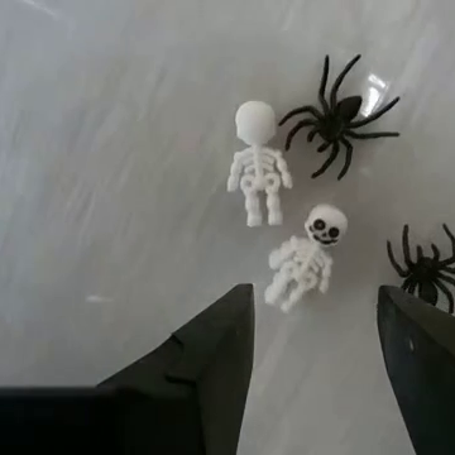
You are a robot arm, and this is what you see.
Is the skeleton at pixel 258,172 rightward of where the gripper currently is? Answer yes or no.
no
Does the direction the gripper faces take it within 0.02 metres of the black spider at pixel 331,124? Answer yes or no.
no
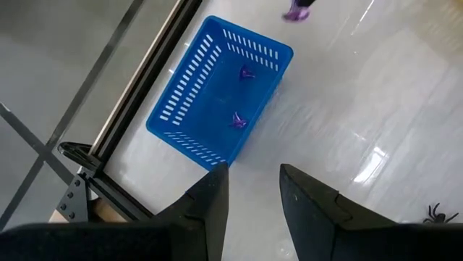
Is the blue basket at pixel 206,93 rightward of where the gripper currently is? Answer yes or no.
no
